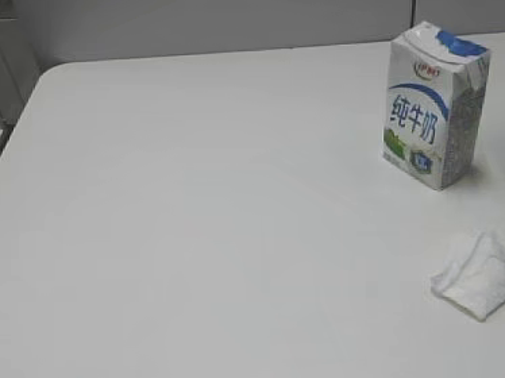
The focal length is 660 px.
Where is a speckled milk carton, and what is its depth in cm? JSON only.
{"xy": [439, 70], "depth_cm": 42.7}
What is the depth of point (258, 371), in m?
0.406
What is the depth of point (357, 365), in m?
0.405
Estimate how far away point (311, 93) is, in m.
0.619
